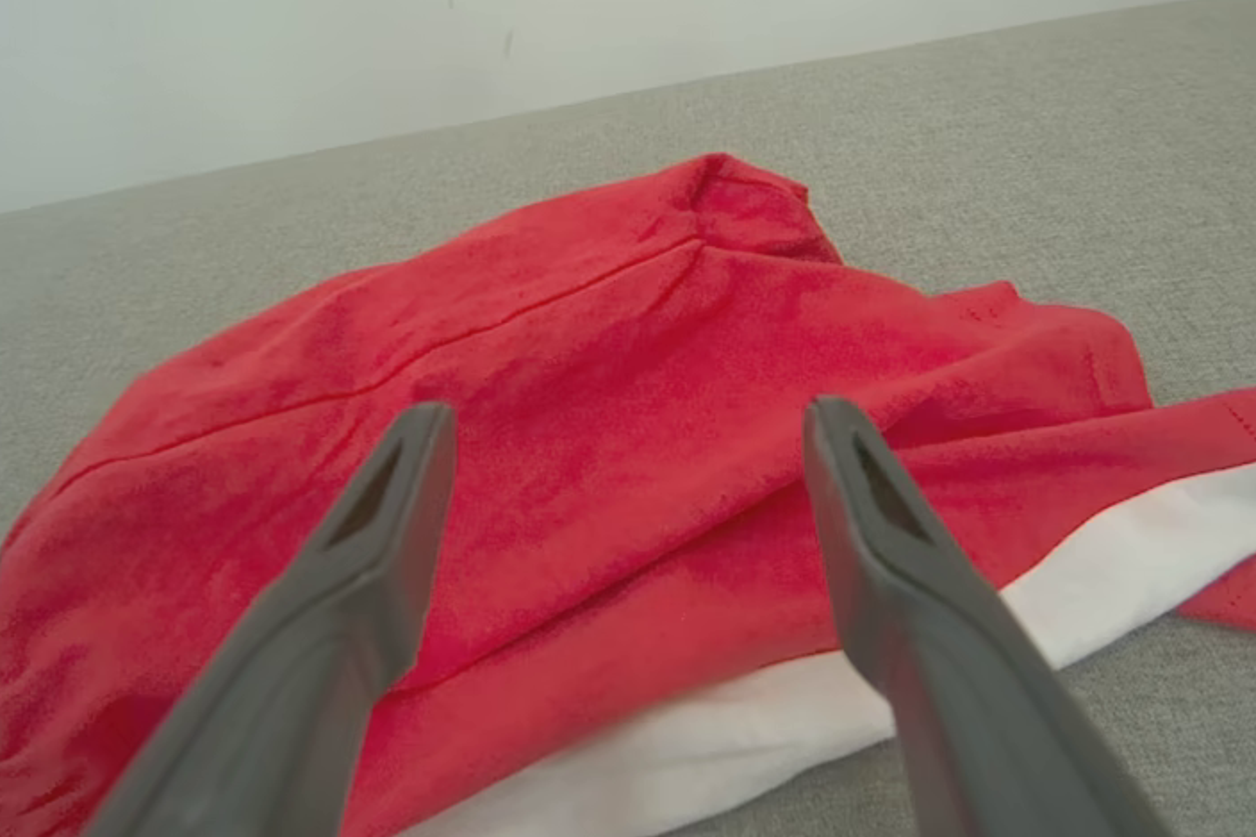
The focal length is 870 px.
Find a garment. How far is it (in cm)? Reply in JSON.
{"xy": [630, 325], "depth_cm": 23.2}
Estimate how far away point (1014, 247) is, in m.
0.298
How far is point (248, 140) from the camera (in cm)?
69.4
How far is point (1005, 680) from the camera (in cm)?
7.1
